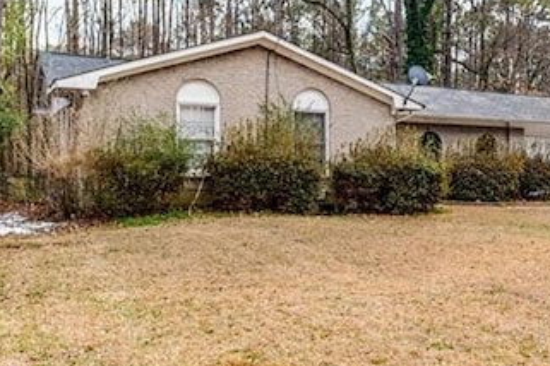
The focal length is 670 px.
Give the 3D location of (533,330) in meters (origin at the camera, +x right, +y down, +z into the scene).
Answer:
(2.10, 1.20, 5.48)

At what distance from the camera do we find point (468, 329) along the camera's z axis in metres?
5.52

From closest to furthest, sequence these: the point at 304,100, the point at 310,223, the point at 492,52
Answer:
the point at 310,223 → the point at 304,100 → the point at 492,52

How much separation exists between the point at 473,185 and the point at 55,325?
45.8ft

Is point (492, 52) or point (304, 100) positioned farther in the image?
point (492, 52)

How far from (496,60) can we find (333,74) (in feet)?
56.1

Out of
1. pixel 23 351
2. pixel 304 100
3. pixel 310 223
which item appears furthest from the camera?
pixel 304 100

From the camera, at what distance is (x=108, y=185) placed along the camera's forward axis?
40.5 feet

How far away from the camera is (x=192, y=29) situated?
88.2 feet

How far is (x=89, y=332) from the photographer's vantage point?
5396 mm

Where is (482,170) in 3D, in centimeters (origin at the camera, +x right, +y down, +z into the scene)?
(551, -34, 1763)

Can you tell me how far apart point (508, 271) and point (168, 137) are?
22.8 feet

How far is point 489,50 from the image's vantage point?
29.3 meters

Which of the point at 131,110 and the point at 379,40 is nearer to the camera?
the point at 131,110

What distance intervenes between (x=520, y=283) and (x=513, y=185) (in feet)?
37.2

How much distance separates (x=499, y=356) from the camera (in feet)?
15.9

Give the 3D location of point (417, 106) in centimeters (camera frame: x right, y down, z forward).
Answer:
(362, -193, 1682)

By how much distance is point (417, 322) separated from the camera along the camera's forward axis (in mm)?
5711

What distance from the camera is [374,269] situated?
8.12 meters

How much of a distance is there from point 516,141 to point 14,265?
16772mm

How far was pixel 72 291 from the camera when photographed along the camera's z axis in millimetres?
6805

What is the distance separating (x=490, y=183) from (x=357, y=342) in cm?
1356

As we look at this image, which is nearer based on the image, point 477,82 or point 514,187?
point 514,187
